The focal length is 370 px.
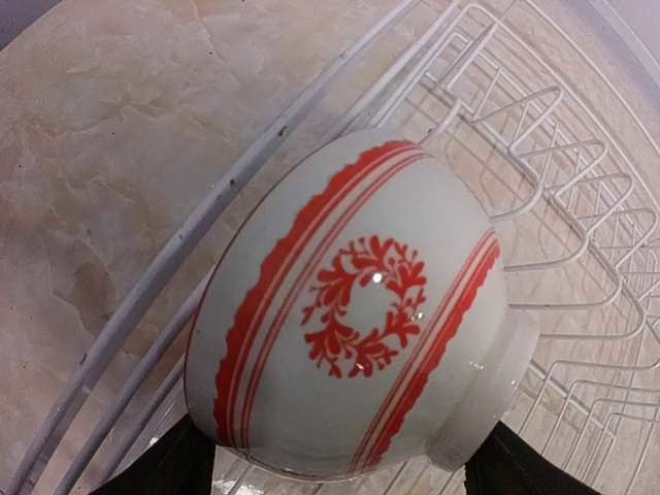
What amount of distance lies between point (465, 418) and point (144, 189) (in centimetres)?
16.8

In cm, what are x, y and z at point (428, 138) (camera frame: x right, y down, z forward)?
(6.1, -6.9, 21.8)

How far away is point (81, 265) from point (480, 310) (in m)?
0.17

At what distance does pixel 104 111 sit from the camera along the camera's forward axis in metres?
0.17

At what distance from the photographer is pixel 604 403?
0.22 m

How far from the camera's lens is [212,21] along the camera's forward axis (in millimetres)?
195

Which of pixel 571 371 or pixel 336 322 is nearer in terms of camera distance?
pixel 336 322

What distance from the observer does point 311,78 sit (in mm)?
204

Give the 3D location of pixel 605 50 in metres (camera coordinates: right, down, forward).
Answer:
(0.388, -0.280, 0.357)

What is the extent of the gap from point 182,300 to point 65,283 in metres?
0.06

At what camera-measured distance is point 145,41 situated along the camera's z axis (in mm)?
180

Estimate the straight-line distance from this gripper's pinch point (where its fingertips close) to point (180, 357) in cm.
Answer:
9.3

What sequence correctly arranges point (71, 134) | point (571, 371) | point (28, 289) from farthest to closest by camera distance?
1. point (571, 371)
2. point (71, 134)
3. point (28, 289)

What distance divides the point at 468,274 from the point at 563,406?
0.22 m

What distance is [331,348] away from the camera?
0.07 meters

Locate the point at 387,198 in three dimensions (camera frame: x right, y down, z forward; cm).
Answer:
(1.1, -0.9, 6.9)

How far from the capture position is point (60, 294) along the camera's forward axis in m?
0.14

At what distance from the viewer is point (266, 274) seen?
65 millimetres

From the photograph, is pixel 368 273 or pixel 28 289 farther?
pixel 28 289

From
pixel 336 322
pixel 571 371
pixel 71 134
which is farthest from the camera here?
pixel 571 371

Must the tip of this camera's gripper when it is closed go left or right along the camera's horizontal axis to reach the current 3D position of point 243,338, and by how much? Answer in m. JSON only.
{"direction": "left", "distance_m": 0.018}

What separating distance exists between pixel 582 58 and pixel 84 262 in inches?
19.95

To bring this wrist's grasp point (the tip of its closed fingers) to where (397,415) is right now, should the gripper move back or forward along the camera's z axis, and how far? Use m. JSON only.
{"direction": "back", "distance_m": 0.027}

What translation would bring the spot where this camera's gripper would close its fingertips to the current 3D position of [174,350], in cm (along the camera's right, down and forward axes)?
(-7.4, -0.4, 6.0)

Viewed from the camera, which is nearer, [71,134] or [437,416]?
[437,416]

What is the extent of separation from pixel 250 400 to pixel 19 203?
0.576 ft

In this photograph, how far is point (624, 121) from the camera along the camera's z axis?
0.32 meters
